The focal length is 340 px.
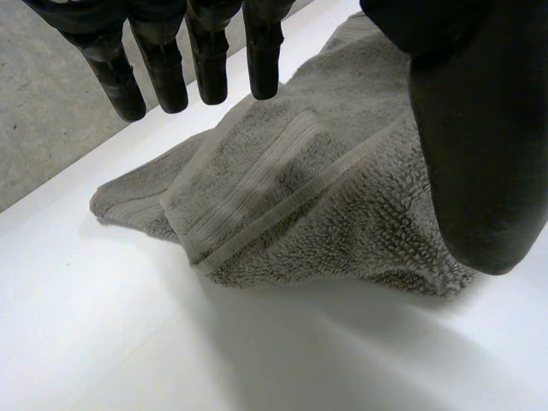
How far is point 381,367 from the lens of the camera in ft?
0.767

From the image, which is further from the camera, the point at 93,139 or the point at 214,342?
the point at 93,139

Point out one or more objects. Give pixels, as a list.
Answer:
- crumpled grey terry towel (325, 197)
- matt white counter (103, 325)

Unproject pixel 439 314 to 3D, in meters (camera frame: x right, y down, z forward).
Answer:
(0.120, 0.077, 0.243)

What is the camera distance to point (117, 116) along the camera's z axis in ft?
2.155

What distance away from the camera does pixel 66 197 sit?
539 millimetres

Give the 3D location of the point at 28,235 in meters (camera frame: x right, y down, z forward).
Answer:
(-0.359, 0.040, 0.486)

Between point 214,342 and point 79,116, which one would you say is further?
point 79,116

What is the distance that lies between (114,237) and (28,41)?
0.390 meters

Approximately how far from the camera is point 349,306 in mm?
272

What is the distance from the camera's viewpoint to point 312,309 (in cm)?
28.0

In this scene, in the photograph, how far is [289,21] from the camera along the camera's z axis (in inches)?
30.70

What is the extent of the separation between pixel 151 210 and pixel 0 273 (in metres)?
0.223

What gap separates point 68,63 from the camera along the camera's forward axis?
587 mm

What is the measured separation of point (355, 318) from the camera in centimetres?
26.3

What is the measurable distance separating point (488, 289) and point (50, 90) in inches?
27.45

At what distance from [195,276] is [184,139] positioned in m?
0.276

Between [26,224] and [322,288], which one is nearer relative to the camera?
[322,288]
